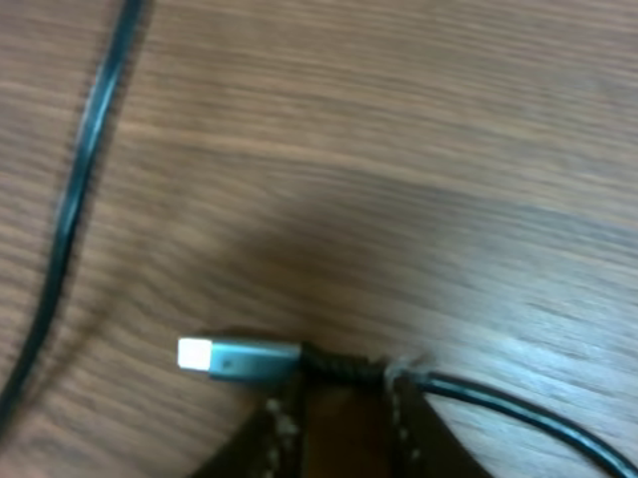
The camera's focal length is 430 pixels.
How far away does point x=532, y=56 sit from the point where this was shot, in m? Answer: From the viewpoint of this photo, point x=532, y=56 is 0.121 meters away.
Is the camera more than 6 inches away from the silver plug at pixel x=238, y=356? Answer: no
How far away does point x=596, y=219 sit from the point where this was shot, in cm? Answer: The camera sees point x=596, y=219 at a depth of 10.5 centimeters.
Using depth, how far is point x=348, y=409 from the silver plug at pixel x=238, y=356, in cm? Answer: Point x=348, y=409 and the silver plug at pixel x=238, y=356 are 2.9 centimeters apart.
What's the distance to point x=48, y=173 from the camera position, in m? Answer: The distance from the camera to point x=48, y=173 is 0.137 meters.
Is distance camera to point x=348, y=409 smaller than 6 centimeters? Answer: no
